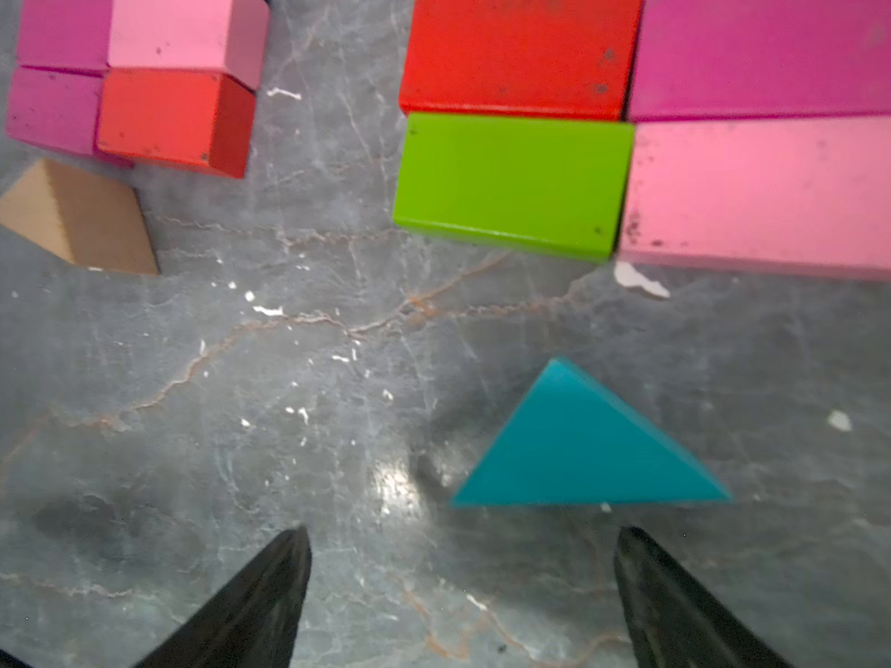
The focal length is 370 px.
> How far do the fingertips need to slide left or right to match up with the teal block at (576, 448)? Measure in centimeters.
Best guess: 2.3 centimeters right.
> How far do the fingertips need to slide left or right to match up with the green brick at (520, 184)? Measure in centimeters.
Best guess: 1.4 centimeters right.
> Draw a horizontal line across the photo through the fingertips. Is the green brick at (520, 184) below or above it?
The green brick at (520, 184) appears above the fingertips in the photo.
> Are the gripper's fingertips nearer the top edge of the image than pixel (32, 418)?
No.
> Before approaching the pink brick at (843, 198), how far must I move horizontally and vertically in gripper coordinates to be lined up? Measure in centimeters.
Shift 7.7 centimeters right and 7.7 centimeters up.
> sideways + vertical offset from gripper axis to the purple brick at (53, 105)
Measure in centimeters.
It's 17.0 centimeters left and 9.7 centimeters up.
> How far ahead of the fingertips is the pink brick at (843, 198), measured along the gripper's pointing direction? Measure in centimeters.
Close to 1.8 centimeters.
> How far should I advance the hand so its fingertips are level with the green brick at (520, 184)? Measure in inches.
1.6 inches more.
